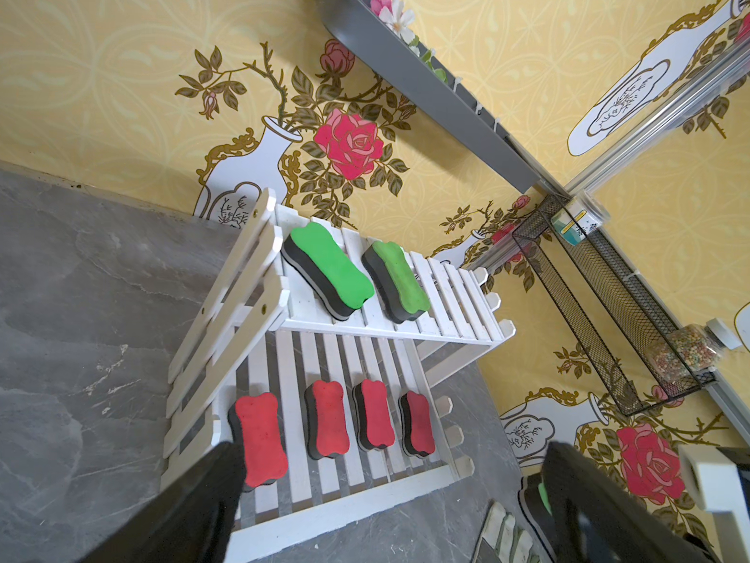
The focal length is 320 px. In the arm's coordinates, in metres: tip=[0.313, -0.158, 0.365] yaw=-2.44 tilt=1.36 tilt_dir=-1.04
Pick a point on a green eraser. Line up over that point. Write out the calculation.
Green eraser: at (311, 250)
Spot straight below the gripper: below the picture
Offset right in the picture ≈ -0.019 m
Offset up in the picture ≈ 0.145 m
Picture right, in the arm's axes = (cos(yaw), sin(yaw)) = (cos(-2.44), sin(-2.44)) = (-0.764, -0.645)
Picture up, in the arm's axes = (-sin(yaw), cos(yaw)) = (0.645, -0.764)
Move = offset right · picture right + offset up · picture up = -0.019 · (-0.764, -0.645) + 0.145 · (0.645, -0.764) = (0.108, -0.099) m
New position = tip + move = (0.313, -0.158) + (0.108, -0.099) = (0.421, -0.257) m
Length of the move = √(0.108² + (-0.099)²) = 0.147 m
Lined up already (within 0.02 m)? 0.147 ≥ 0.02, so no
